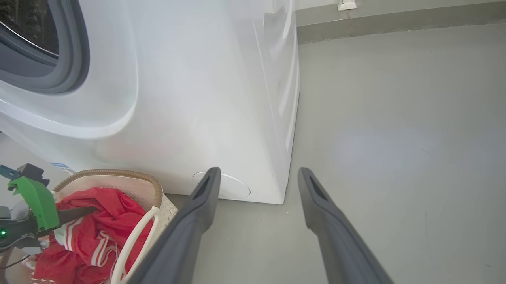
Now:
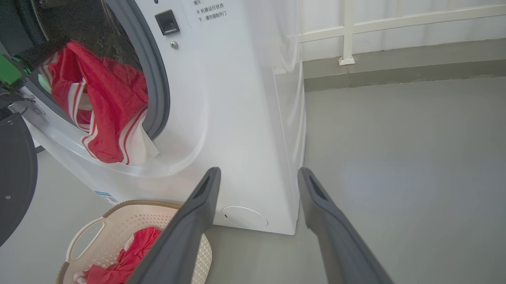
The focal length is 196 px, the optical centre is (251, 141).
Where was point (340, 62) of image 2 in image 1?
[340, 7]
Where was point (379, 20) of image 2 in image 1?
out of view
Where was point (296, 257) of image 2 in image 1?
[285, 229]
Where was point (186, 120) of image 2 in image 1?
[111, 43]
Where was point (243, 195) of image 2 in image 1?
[214, 157]
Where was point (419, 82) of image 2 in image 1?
[430, 29]
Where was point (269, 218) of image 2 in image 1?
[251, 185]
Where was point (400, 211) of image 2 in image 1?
[409, 173]
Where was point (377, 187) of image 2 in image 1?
[382, 146]
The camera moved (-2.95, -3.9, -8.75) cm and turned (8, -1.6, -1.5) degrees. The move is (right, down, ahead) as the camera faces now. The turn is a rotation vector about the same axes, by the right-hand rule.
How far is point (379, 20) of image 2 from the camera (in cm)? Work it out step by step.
In image 1: out of view, so can't triangulate
Estimated depth ≈ 72.5 cm
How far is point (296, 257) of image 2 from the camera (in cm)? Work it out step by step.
In image 1: (285, 229)
Lens distortion: small
Corrected for the turn = (285, 229) rotated by (-8, 1.6, 1.5) degrees = (291, 266)
Shift in y = 266 - 257 = 9 px, too small to triangulate
Estimated depth ≈ 39.9 cm
